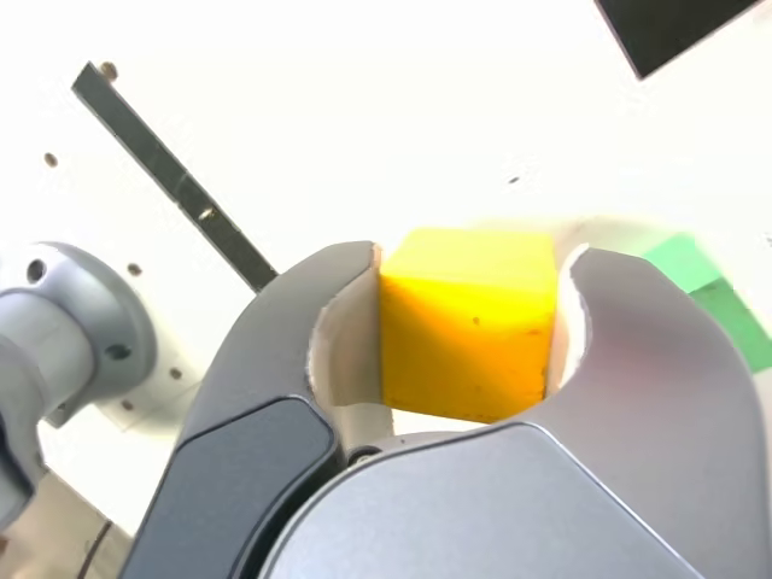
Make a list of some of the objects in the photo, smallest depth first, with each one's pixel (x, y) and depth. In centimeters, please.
- green block: [679, 257]; 18.3 cm
- black strip: [91, 86]; 21.3 cm

